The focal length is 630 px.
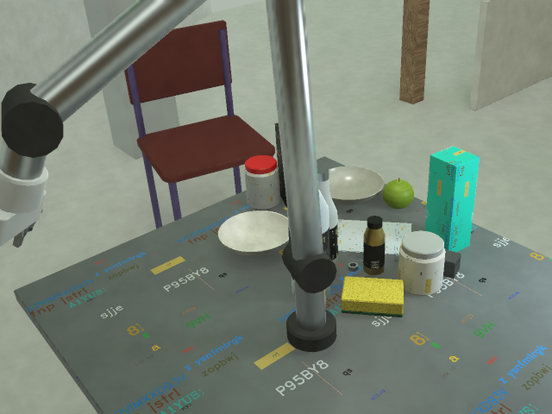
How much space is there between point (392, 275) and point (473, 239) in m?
0.225

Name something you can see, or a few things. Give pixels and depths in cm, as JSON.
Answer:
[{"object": "box", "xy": [451, 197], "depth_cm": 124.1}, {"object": "jar", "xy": [422, 262], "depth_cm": 116.1}, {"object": "bowl", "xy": [254, 233], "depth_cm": 142.2}]

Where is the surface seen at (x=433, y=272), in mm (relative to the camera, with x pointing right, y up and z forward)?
(293, -121, 1173)

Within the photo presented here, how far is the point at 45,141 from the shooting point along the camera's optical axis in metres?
0.718

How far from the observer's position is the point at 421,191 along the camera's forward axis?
289.0cm

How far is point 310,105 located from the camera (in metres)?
0.884

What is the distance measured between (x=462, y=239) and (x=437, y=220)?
0.070 m

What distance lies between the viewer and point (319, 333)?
1080mm

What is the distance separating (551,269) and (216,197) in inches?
75.18

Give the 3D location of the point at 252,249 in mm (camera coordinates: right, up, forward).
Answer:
(-52, -93, 1366)

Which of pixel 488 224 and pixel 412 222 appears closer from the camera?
pixel 412 222

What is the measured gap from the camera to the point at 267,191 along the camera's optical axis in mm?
1487

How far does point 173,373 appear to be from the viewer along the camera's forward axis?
1065mm

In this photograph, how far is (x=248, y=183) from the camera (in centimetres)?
148.8

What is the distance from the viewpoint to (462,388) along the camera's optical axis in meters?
1.002

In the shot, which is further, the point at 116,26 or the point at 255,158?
the point at 255,158

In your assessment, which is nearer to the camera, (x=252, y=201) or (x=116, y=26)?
(x=116, y=26)

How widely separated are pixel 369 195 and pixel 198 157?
3.026ft
